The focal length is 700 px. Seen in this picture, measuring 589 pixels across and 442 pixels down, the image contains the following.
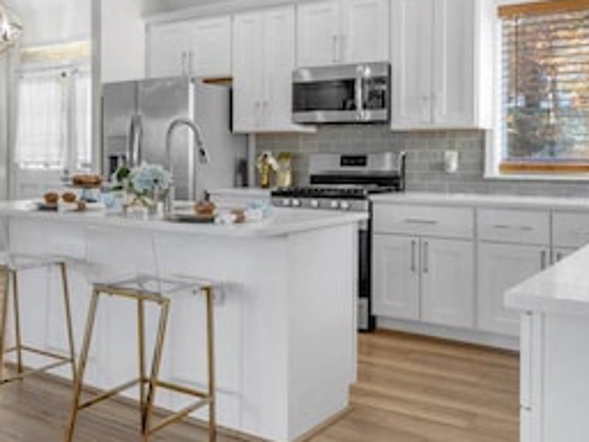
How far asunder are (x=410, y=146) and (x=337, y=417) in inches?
101

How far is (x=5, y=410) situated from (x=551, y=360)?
8.77ft

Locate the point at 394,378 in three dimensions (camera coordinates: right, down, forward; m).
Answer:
(0.52, 0.84, 3.94)

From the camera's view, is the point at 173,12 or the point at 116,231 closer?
the point at 116,231

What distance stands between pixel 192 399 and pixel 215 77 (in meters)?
3.30

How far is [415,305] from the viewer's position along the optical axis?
475cm

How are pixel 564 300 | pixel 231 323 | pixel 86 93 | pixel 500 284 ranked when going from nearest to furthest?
pixel 564 300 → pixel 231 323 → pixel 500 284 → pixel 86 93

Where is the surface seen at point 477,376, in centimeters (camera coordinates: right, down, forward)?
(98, 83, 404)

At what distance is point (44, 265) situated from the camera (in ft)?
11.0

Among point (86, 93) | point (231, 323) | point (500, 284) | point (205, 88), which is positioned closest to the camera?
point (231, 323)

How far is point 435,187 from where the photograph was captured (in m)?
5.23

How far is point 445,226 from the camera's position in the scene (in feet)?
15.1

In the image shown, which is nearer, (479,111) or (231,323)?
(231,323)

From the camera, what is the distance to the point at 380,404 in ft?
11.6

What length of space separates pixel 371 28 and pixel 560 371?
13.0 ft

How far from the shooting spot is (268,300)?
9.61ft

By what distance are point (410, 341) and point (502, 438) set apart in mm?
1539

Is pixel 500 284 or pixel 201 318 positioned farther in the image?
pixel 500 284

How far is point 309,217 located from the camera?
10.1 ft

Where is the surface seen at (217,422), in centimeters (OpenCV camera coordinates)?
(-35, 87, 313)

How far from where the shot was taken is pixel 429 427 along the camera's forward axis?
3.27m

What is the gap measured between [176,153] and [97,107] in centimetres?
98

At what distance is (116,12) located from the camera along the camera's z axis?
5866mm
